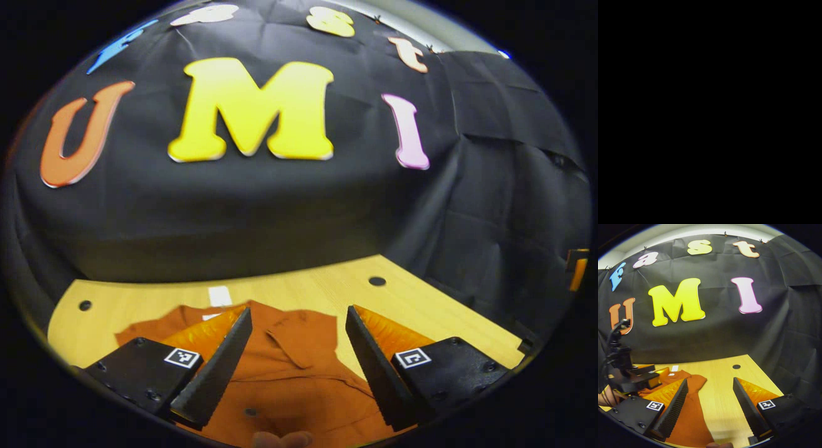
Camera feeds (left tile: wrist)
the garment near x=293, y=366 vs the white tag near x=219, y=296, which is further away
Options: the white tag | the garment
the white tag
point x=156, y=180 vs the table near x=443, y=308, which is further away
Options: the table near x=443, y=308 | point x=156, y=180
the table near x=443, y=308
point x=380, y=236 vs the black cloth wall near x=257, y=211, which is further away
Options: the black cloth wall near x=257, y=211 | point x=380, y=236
point x=380, y=236
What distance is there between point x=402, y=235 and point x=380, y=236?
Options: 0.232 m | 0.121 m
0.121 m
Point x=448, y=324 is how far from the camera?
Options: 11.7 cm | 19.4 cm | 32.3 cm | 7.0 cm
32.3 cm
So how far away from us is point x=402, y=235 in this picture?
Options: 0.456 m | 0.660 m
0.660 m
